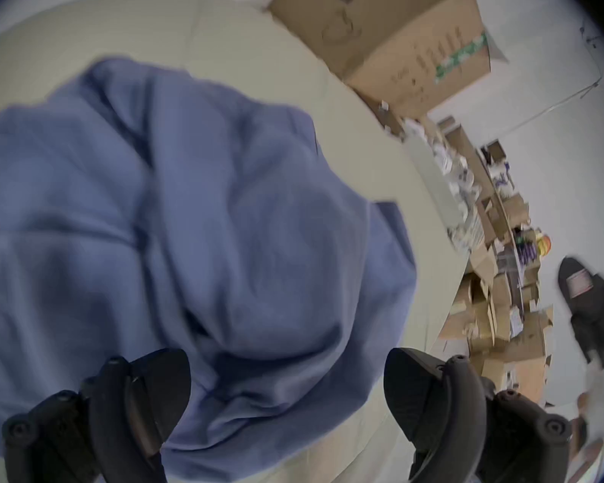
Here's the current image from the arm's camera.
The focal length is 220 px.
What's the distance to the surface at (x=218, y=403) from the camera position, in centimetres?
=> Looks like 10.3 cm.
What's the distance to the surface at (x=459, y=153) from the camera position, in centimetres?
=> Looks like 110.9 cm.
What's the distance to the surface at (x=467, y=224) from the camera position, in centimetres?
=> Looks like 55.8 cm.
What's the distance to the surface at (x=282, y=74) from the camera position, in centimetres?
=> Looks like 28.8 cm.
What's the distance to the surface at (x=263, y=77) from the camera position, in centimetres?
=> Looks like 25.1 cm.
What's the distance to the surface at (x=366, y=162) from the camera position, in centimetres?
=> Looks like 33.5 cm.
